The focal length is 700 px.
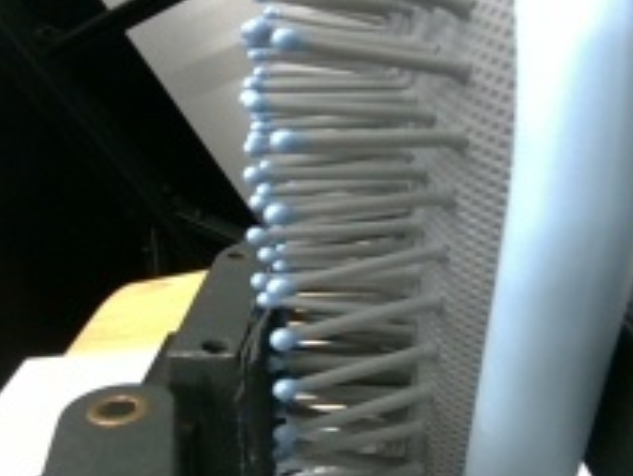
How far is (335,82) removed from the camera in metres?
0.081

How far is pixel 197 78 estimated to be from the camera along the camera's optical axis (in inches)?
62.47

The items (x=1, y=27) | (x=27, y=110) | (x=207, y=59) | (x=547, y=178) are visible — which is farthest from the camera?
(x=207, y=59)

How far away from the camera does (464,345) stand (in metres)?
0.075

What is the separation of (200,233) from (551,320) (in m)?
1.472

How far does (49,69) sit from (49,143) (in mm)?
170

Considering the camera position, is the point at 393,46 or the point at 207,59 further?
the point at 207,59

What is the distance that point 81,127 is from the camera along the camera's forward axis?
1.355 m

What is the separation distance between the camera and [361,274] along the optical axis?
8.1cm

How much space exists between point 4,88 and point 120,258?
0.409 metres

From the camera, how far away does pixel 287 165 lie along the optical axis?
0.271 feet

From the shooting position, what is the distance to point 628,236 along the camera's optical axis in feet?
0.213

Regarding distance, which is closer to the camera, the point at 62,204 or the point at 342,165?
the point at 342,165

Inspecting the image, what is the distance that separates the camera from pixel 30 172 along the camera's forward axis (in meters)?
1.407

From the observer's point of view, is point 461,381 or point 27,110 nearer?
point 461,381

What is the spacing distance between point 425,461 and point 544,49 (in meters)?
0.048

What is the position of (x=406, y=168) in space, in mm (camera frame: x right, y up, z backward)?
(10, 8, -79)

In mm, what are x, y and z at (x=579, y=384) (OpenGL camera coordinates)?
(27, -15, -70)

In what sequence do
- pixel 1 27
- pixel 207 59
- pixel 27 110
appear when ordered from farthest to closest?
1. pixel 207 59
2. pixel 27 110
3. pixel 1 27

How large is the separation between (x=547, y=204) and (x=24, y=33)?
1.389 m

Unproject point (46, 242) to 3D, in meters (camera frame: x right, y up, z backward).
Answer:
(-0.540, -0.011, -1.433)

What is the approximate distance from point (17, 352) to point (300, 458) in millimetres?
1448

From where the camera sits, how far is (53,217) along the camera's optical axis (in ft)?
4.717
